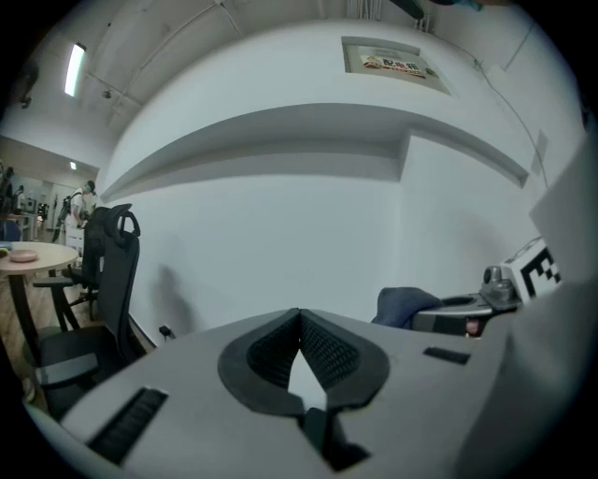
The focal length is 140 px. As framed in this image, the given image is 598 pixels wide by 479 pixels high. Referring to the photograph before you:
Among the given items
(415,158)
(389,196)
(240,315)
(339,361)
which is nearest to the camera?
(339,361)

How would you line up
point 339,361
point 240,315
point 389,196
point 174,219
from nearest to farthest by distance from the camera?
point 339,361 < point 389,196 < point 240,315 < point 174,219

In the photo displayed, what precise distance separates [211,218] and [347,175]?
1.950 feet

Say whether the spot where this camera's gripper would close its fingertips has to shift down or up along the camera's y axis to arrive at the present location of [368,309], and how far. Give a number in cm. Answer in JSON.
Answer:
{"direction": "down", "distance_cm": 18.1}

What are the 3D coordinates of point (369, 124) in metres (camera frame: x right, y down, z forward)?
(0.225, -0.360, 0.345)

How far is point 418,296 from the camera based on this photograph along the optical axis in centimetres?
12.7

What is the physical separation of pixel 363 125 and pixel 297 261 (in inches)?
19.82

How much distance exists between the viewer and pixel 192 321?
1.949ft

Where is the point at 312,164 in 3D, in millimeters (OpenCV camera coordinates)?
(53, -275, 481)

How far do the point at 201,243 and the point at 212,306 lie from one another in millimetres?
300

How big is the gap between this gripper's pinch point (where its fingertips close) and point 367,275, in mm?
386

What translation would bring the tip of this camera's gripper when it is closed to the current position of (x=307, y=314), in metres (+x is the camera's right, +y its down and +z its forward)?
(-0.001, 0.003, -0.013)

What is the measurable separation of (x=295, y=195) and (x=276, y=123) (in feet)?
0.88

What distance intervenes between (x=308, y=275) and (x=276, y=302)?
164 mm

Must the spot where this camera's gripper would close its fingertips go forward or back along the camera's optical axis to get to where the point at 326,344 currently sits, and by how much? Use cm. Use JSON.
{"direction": "back", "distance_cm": 3.7}

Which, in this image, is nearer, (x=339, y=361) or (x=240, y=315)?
(x=339, y=361)

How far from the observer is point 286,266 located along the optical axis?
0.49 meters

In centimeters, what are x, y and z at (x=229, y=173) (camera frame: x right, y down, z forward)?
(-31.2, -29.9, 57.3)

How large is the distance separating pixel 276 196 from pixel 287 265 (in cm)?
25.4

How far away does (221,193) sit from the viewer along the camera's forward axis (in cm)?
57.8

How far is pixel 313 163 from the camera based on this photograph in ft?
1.58

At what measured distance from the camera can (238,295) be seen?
0.53 metres

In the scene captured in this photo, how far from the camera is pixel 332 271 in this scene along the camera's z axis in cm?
45.1

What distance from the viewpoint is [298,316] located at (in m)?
0.10

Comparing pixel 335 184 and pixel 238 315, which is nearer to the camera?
pixel 335 184

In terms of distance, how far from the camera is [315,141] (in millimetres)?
479

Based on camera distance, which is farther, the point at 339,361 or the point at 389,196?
the point at 389,196
